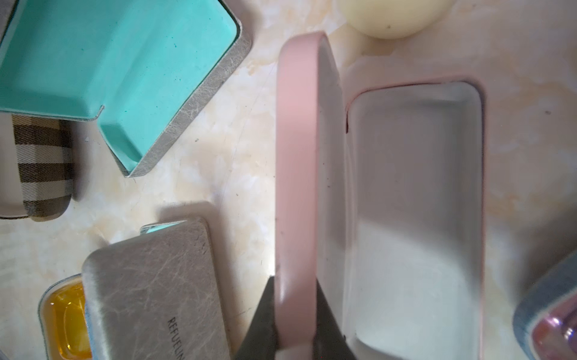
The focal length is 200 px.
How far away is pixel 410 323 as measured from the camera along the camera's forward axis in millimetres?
131

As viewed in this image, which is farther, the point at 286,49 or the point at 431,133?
the point at 431,133

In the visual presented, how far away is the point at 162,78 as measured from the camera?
0.18 meters

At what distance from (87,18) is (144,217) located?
0.16m

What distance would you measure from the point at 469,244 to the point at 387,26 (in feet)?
0.41

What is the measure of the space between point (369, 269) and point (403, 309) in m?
0.03

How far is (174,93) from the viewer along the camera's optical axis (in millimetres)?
183

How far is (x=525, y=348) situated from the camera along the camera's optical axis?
0.11m

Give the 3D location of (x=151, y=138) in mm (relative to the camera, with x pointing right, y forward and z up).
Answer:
(-133, 195, 36)

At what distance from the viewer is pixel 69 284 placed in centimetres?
19.7

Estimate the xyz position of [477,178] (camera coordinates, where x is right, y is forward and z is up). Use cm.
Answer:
(10.9, 11.7, 0.0)

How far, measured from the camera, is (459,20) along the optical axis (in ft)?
0.38

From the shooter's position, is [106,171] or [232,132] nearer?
[232,132]

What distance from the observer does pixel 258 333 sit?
6.3 centimetres

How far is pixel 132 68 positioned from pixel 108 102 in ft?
0.14

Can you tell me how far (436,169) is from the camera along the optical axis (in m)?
0.12

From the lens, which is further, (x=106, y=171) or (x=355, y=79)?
(x=106, y=171)
